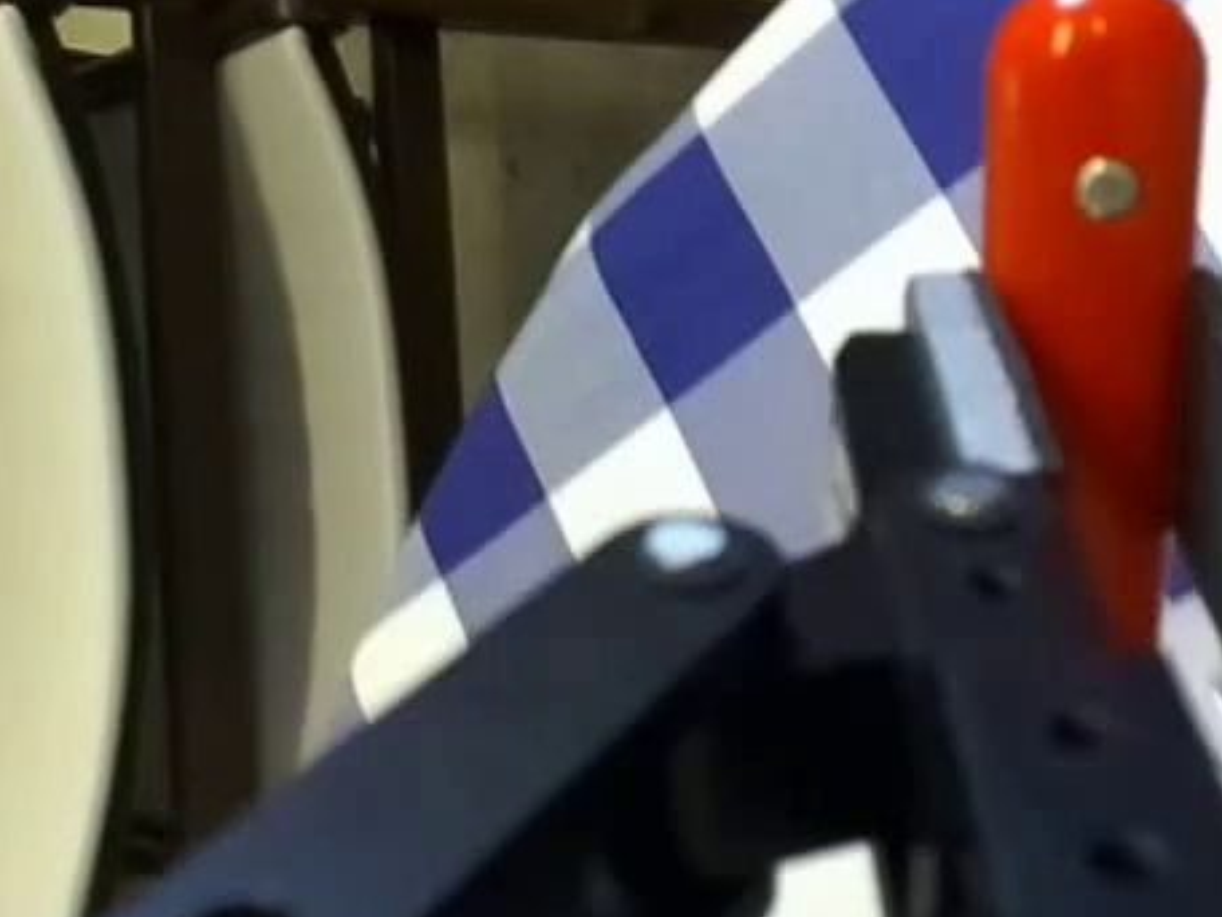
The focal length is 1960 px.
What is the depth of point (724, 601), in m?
0.115
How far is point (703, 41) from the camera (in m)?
1.280
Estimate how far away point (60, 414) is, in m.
0.802
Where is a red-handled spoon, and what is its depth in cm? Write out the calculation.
Position in the image: (1097, 146)
Endpoints: (997, 300), (1189, 310)
Size in pixels = sqrt((1189 - 997)**2 + (310 - 300)**2) = 192 px
Actual size ~ 1.6 cm
Depth = focal length * actual size / size in pixels = 1960 * 1.6 / 192 = 16.3 cm
